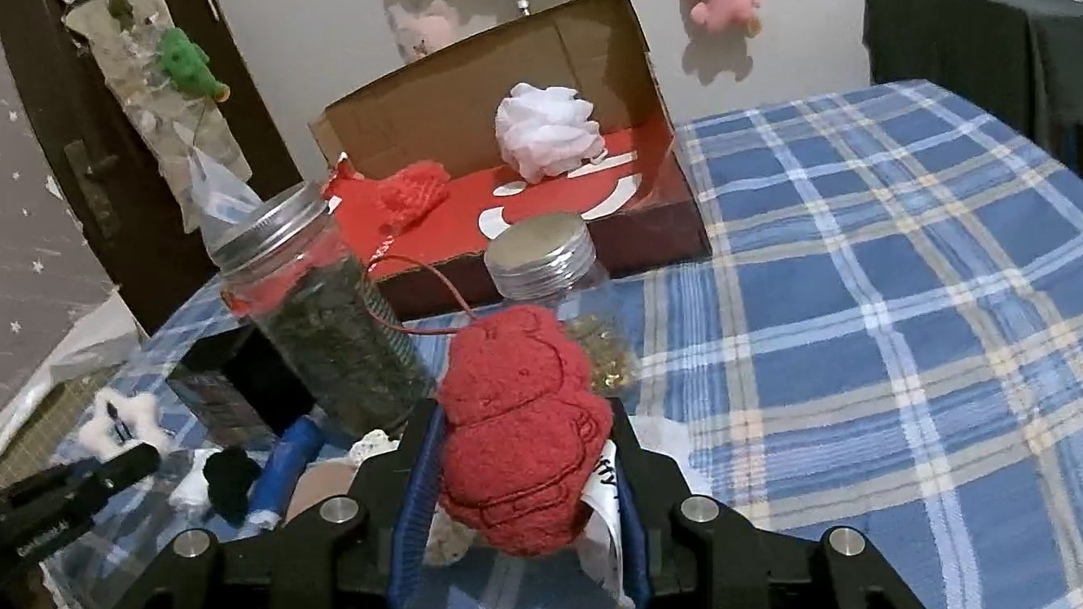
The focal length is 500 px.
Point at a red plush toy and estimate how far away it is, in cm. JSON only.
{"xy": [529, 428], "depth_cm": 10.1}
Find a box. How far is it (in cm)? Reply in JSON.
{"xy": [435, 109], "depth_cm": 50.7}
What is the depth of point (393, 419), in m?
0.226
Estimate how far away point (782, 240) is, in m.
0.248
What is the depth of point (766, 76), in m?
1.131
